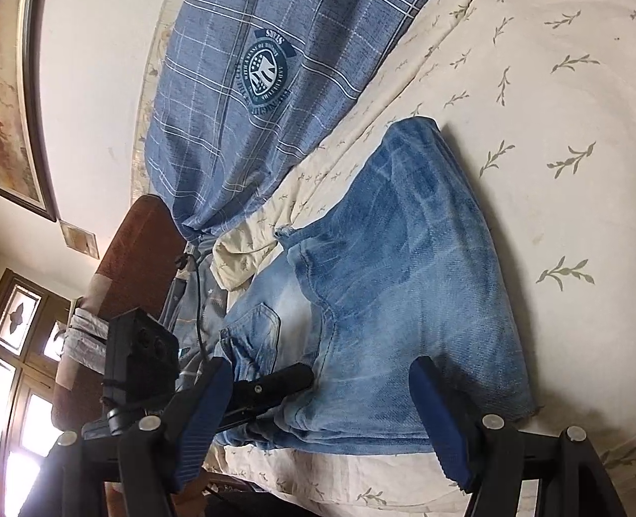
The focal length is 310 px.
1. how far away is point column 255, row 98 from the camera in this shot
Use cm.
49.3 cm
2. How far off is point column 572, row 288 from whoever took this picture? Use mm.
87 mm
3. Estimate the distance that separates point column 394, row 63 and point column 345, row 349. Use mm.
340 mm
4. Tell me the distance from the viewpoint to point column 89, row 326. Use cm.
79.8 cm
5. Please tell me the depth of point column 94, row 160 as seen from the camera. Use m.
1.063 m
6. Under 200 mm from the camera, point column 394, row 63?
no
